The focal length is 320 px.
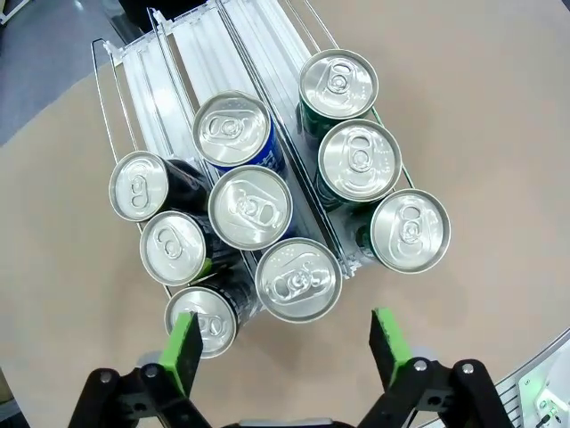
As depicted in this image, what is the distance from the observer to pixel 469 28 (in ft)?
1.075

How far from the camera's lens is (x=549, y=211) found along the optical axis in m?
0.309

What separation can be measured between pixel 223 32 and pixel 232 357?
15.01 inches

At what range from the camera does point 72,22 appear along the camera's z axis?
4.432 feet

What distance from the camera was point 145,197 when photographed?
21.5cm

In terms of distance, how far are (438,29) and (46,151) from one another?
559 millimetres

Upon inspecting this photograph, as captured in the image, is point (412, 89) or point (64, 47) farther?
point (64, 47)

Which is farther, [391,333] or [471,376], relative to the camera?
[391,333]

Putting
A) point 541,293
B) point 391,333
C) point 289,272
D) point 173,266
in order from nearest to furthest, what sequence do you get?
1. point 391,333
2. point 289,272
3. point 173,266
4. point 541,293

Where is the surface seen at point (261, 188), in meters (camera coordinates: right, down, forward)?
(-0.015, -0.017, 0.193)

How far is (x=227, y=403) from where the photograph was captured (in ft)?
1.073

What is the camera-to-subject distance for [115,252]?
13.61 inches

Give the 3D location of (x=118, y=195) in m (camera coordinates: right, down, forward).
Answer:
(-0.127, -0.015, 0.219)

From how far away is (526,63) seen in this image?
12.57 inches

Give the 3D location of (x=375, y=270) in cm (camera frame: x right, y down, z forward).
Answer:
(9.3, 5.7, 32.4)

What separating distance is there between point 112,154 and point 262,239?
272 millimetres

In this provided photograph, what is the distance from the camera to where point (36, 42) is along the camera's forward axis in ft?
4.467

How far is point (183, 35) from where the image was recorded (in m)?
0.347

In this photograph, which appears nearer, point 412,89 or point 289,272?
point 289,272

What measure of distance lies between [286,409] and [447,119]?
37.9cm

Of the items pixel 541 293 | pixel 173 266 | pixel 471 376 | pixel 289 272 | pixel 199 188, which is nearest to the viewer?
pixel 471 376

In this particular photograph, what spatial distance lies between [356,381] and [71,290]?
37.1 centimetres

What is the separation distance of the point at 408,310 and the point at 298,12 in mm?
375
